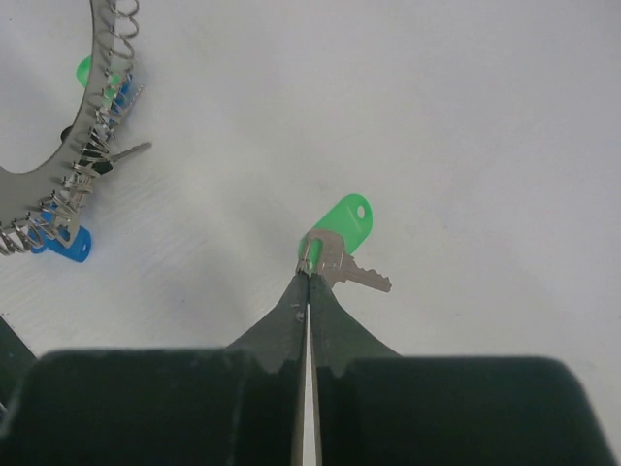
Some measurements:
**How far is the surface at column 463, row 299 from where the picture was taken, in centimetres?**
about 33 centimetres

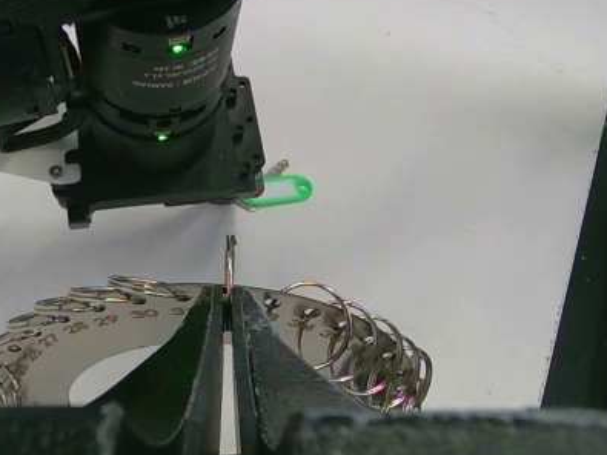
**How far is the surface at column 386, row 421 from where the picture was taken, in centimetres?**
about 3 centimetres

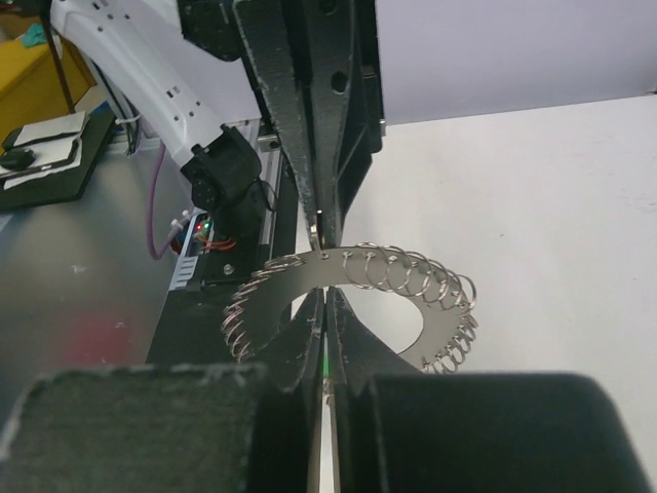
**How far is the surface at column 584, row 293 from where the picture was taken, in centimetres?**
about 44 centimetres

